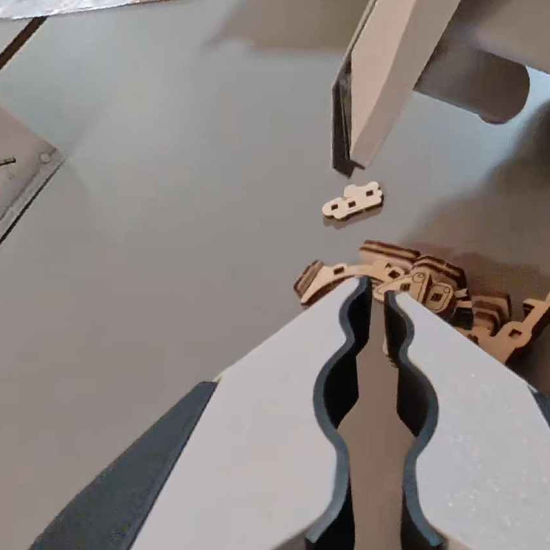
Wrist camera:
**How far back from pixel (529, 178) is pixel (330, 113) along the optical axis?**
8 centimetres.

**How far back from pixel (70, 455) is pixel (28, 386) along the optical axis?**
3 centimetres.

**How far back from pixel (130, 391) is pixel (166, 113) along the optical axis?**
11 centimetres.

**From where this photo was taken, how far away is pixel (141, 72)?**
38 centimetres.

**Straight-line distance, pixel (141, 72) to pixel (28, 386)?**
21 centimetres.

